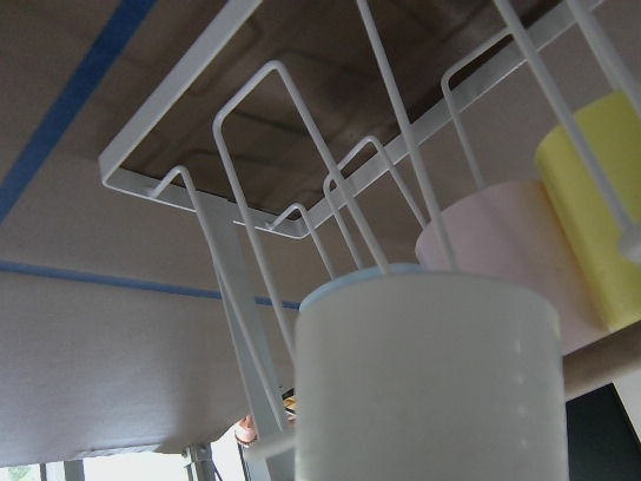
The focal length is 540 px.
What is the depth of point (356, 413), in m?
0.11
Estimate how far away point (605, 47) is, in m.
0.14
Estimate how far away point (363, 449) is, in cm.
10.4
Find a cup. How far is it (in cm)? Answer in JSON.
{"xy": [424, 413], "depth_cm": 10.0}
